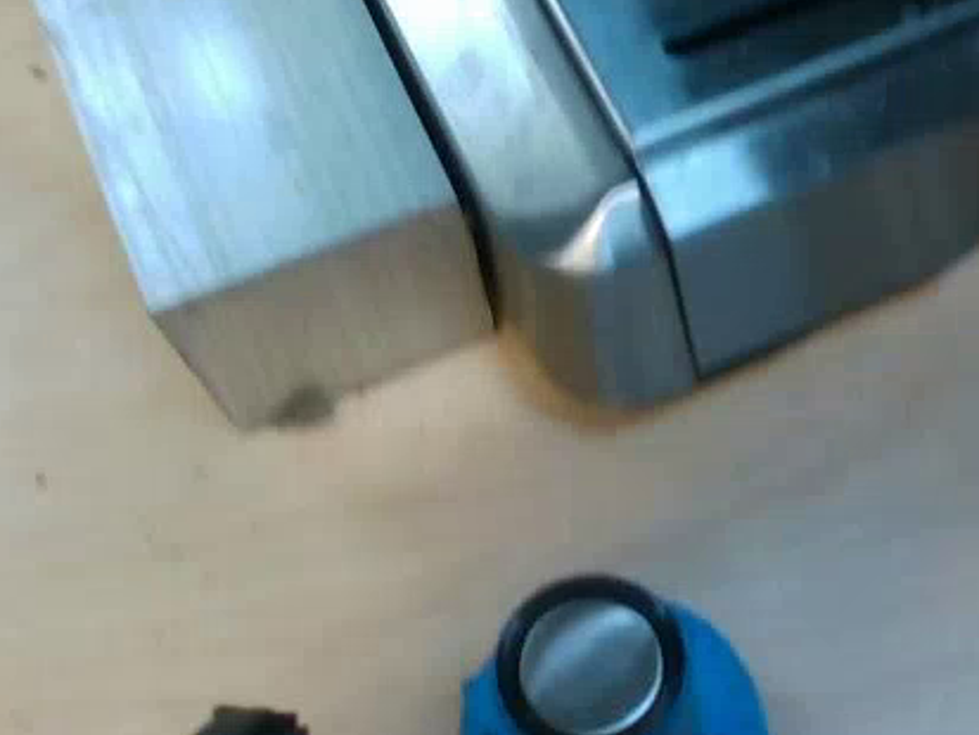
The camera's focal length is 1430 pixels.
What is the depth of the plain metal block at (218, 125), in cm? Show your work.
Actual size ≈ 5.0 cm
Edges: (96, 172), (393, 58)
Size in pixels = √((393 − 96)² + (172 − 58)²) = 318 px
Distance from the camera = focal length × actual size ÷ size in pixels = 1430 × 5.0 ÷ 318 = 22.5 cm
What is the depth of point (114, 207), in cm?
22.7
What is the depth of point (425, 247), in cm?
23.5
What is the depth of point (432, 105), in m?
0.233
